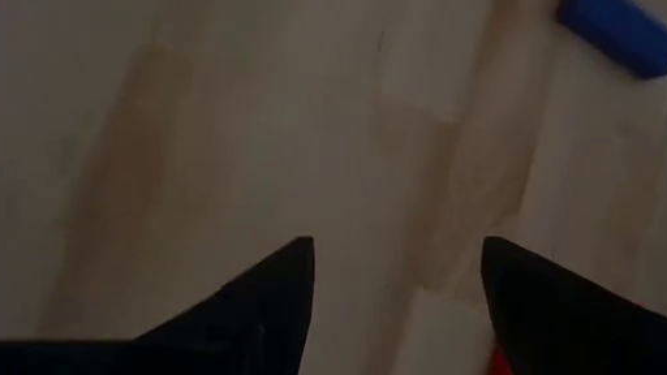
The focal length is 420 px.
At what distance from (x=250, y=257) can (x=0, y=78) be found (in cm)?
10.5

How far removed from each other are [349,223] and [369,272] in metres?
0.02

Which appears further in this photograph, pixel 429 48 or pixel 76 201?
pixel 429 48

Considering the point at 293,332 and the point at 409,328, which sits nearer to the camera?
the point at 293,332

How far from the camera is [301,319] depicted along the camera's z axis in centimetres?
9.1

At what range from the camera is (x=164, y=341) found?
0.185 feet

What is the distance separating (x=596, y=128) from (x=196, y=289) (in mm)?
221

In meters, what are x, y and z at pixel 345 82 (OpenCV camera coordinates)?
(0.006, -0.046, 0.184)

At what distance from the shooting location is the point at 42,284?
0.498 feet

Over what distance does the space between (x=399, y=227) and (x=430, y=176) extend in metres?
0.03

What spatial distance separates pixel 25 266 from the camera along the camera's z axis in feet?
0.49

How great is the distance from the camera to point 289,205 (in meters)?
0.18

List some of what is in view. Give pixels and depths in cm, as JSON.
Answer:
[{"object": "blue bar", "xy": [616, 26], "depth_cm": 21.1}]

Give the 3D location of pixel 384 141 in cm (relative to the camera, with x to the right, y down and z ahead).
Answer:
(2.3, -2.1, 18.8)

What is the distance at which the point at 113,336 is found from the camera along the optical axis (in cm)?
15.8

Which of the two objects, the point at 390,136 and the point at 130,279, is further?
the point at 390,136

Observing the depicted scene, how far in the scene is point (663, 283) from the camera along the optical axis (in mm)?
241

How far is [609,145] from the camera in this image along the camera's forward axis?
229 millimetres
